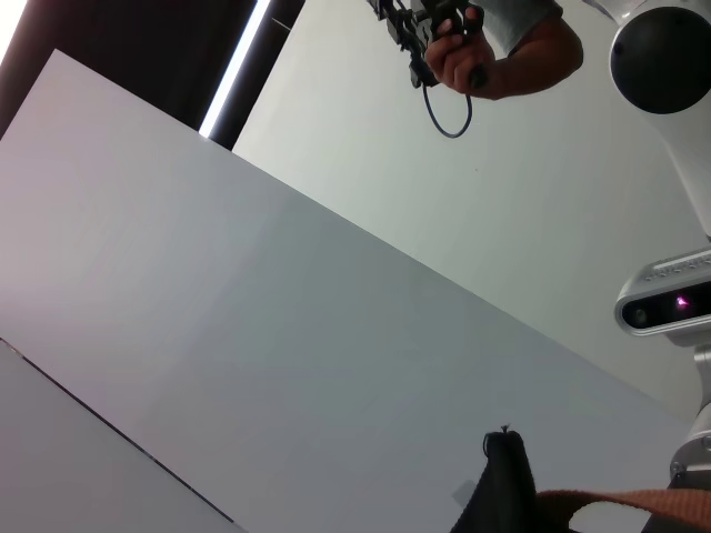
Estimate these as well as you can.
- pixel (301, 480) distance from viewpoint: 0.85 metres
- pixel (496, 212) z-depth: 2.09 metres
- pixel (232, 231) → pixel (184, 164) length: 0.12 metres
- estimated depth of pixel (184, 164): 0.94 metres
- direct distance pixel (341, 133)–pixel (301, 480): 1.62 metres
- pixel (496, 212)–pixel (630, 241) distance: 0.39 metres
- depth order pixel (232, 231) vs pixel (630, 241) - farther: pixel (630, 241)
